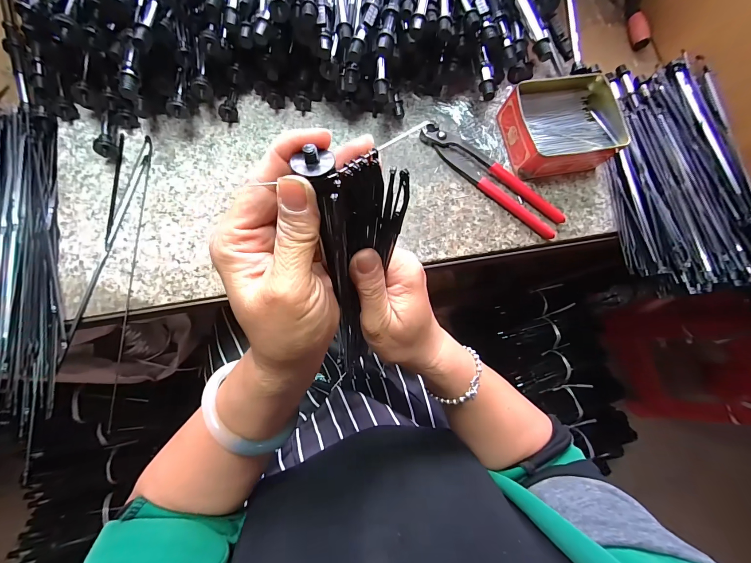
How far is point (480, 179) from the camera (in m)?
0.367
